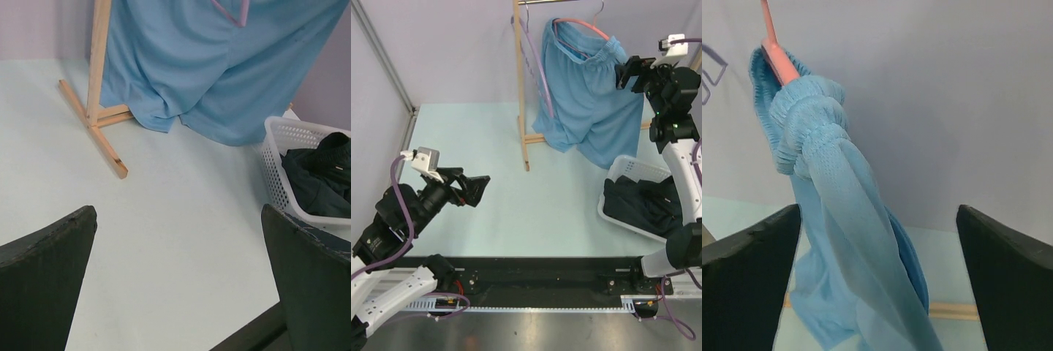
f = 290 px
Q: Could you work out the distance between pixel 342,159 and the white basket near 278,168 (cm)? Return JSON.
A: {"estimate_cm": 21.9}
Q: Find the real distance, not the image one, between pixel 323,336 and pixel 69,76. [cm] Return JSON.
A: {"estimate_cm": 72.0}
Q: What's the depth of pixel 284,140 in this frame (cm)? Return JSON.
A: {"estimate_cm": 70.0}
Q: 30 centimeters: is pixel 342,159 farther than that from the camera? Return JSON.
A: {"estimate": true}
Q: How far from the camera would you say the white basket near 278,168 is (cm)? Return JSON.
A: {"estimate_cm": 55.7}
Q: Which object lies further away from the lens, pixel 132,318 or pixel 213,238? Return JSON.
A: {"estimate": "pixel 213,238"}
